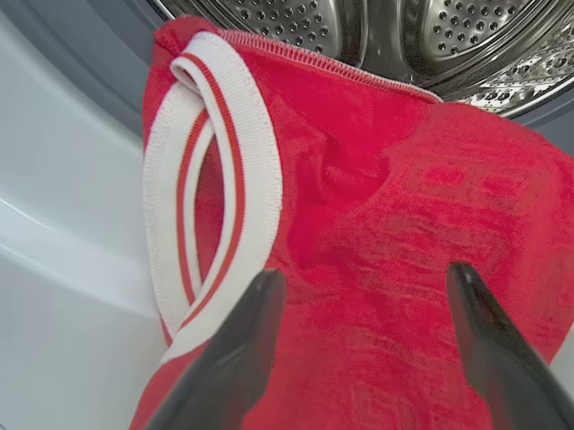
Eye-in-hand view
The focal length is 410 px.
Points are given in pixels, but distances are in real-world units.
distance from point (23, 304) to point (381, 334) is roughly 6 inches
From point (20, 325) to point (189, 219) it is 4 inches.
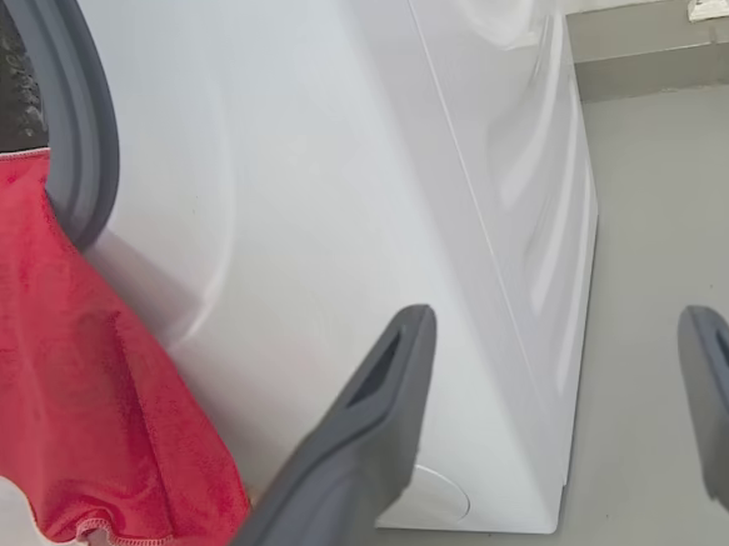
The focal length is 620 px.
distance from point (94, 99) to point (350, 249) is roughly 5 inches
From point (375, 128) to point (493, 300) it is 5 inches.
